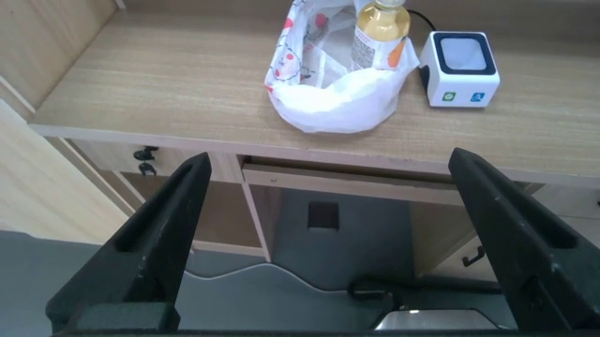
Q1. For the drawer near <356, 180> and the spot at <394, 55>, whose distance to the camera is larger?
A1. The drawer near <356, 180>

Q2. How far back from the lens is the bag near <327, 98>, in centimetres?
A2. 41.6 cm

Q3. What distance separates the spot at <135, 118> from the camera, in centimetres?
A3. 47.8 cm

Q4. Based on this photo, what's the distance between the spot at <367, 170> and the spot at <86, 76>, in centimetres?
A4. 51.0 cm

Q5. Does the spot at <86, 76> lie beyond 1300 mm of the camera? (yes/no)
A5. No

